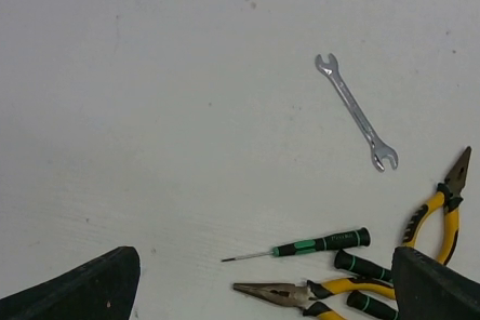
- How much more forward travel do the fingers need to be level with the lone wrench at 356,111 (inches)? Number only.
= 11.5
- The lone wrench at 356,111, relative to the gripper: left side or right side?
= right
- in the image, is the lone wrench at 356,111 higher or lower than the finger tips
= higher
